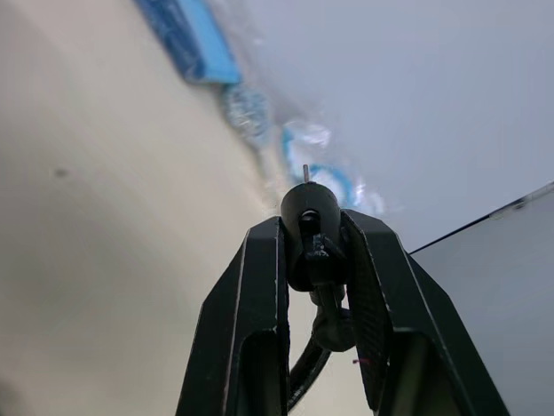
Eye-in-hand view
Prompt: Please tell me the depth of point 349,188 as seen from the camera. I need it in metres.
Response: 0.492 metres.

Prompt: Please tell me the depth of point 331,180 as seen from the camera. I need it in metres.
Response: 0.483 metres.

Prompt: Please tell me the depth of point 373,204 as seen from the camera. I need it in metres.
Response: 0.540 metres.

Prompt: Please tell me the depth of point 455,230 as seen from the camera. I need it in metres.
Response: 0.749 metres.

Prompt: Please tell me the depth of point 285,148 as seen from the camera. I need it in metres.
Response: 0.527 metres.

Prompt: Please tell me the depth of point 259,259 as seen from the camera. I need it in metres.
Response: 0.075 metres.

